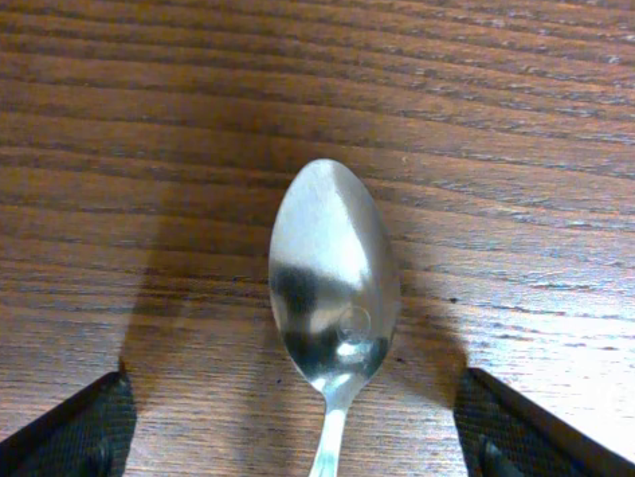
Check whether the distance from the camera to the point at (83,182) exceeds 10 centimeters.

no

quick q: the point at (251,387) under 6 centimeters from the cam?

no

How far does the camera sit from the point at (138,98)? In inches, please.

3.1 inches

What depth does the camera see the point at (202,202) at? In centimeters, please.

8.5 centimeters

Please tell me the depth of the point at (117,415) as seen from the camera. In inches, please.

3.4 inches

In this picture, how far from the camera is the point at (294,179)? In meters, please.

0.084 meters

